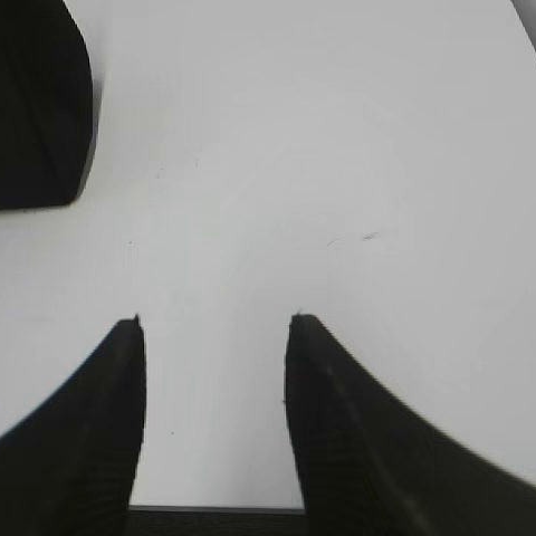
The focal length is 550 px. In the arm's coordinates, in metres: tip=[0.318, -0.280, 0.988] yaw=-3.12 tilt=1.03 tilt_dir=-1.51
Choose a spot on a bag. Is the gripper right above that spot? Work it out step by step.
Bag: at (5, 144)
Where the gripper would land: (238, 513)
Offset right in the picture ≈ -0.141 m
Offset up in the picture ≈ 0.211 m
Picture right, in the arm's axes = (cos(yaw), sin(yaw)) = (cos(-3.12), sin(-3.12)) = (-1.000, -0.022)
Picture up, in the arm's axes = (-sin(yaw), cos(yaw)) = (0.022, -1.000)
Move = offset right * picture right + offset up * picture up = -0.141 * (-1.000, -0.022) + 0.211 * (0.022, -1.000) = (0.146, -0.208) m
Target = tip + move = (0.318, -0.280) + (0.146, -0.208) = (0.464, -0.488) m
Length of the move = sqrt(0.146^2 + (-0.208)^2) = 0.254 m
Lined up (within 0.02 m)? 0.254 >= 0.02, so no
